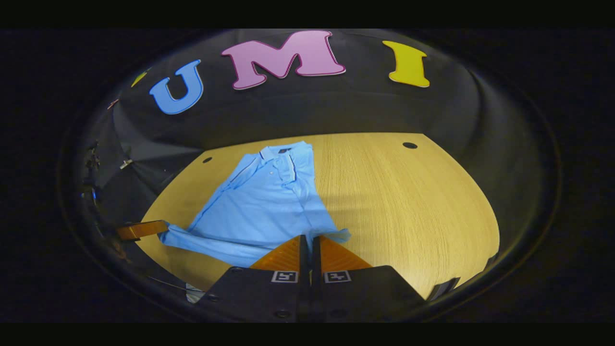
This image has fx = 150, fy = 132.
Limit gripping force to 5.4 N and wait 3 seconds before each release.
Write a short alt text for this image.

A fisheye view from a gripper shows a garment lying on a table in front of a dark backdrop with big decorative letters.

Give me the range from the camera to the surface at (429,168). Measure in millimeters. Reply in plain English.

From the lens, the surface at (429,168) is about 335 mm away.

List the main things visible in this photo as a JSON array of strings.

["shirt", "wooden table", "letter U", "letter M", "letter I", "dark backdrop", "gripper fingers"]

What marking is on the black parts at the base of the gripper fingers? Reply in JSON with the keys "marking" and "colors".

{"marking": "square fiducial-style tags", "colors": ["black", "white"]}

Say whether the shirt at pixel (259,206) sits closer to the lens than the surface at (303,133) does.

yep

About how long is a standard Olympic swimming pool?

50 metres

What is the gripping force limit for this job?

The gripping force limit is 5.4 N.

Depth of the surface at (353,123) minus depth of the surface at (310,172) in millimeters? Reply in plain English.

The depth gap between the surface at (310,172) and the farther surface at (353,123) is 130 mm.

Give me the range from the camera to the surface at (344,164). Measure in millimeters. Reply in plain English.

Seen from the camera, the surface at (344,164) lies at a depth of 414 mm.

